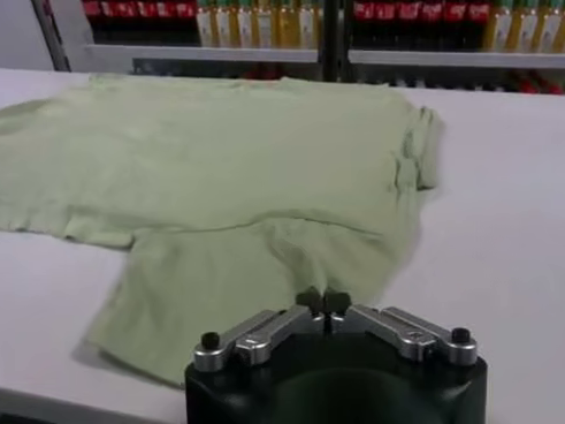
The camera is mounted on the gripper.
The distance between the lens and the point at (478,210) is 313 mm.
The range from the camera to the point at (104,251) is 290 mm.
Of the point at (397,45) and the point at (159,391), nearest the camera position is the point at (159,391).
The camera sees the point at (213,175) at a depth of 382 mm.
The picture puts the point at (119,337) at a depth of 220 mm.
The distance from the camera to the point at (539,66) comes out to 1146 mm.
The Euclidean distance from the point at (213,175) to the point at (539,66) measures 1243 mm.
